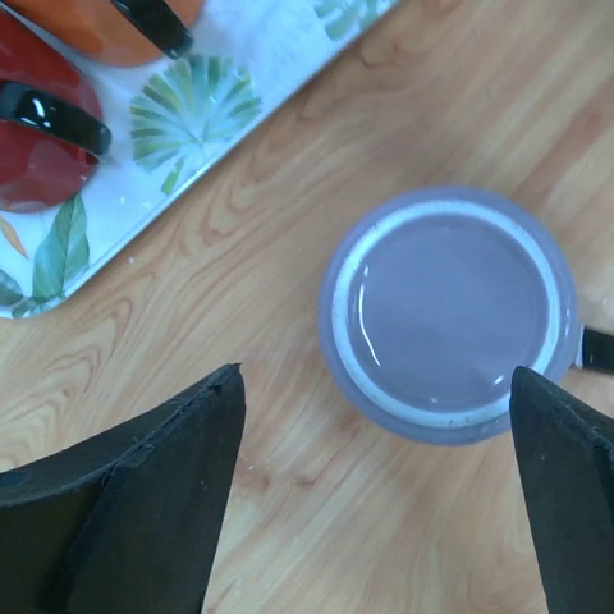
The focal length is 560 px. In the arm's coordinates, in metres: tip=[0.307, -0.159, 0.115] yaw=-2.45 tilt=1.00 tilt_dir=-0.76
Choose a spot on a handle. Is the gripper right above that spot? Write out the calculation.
Handle: at (22, 105)
Going straight down, the gripper lands at: (388, 375)
Offset right in the image ≈ -0.135 m
Offset up in the image ≈ 0.095 m
Image right, in the arm's axes = (cos(yaw), sin(yaw)) = (cos(-2.45), sin(-2.45)) = (-0.770, -0.638)
Image up, in the arm's axes = (-sin(yaw), cos(yaw)) = (0.638, -0.770)
Move = offset right × image right + offset up × image up = -0.135 × (-0.770, -0.638) + 0.095 × (0.638, -0.770) = (0.165, 0.013) m
Goal = tip + move = (0.307, -0.159) + (0.165, 0.013) = (0.472, -0.146) m
Distance to move = √(0.165² + 0.013²) = 0.166 m
Lined up (within 0.02 m)? 0.166 ≥ 0.02, so no
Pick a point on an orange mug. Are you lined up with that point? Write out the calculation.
Orange mug: at (113, 39)
Going straight down, the gripper lands at: (388, 375)
Offset right in the image ≈ -0.135 m
Offset up in the image ≈ 0.148 m
Image right, in the arm's axes = (cos(yaw), sin(yaw)) = (cos(-2.45), sin(-2.45)) = (-0.770, -0.638)
Image up, in the arm's axes = (-sin(yaw), cos(yaw)) = (0.638, -0.770)
Move = offset right × image right + offset up × image up = -0.135 × (-0.770, -0.638) + 0.148 × (0.638, -0.770) = (0.198, -0.028) m
Goal = tip + move = (0.307, -0.159) + (0.198, -0.028) = (0.505, -0.187) m
Distance to move = √(0.198² + (-0.028)²) = 0.200 m
Lined up (within 0.02 m)? 0.200 ≥ 0.02, so no
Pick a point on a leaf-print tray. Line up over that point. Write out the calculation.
Leaf-print tray: at (184, 105)
Going straight down, the gripper lands at: (388, 375)
Offset right in the image ≈ -0.114 m
Offset up in the image ≈ 0.130 m
Image right, in the arm's axes = (cos(yaw), sin(yaw)) = (cos(-2.45), sin(-2.45)) = (-0.770, -0.638)
Image up, in the arm's axes = (-sin(yaw), cos(yaw)) = (0.638, -0.770)
Move = offset right × image right + offset up × image up = -0.114 × (-0.770, -0.638) + 0.130 × (0.638, -0.770) = (0.171, -0.027) m
Goal = tip + move = (0.307, -0.159) + (0.171, -0.027) = (0.478, -0.186) m
Distance to move = √(0.171² + (-0.027)²) = 0.173 m
Already lined up (within 0.02 m)? 0.173 ≥ 0.02, so no
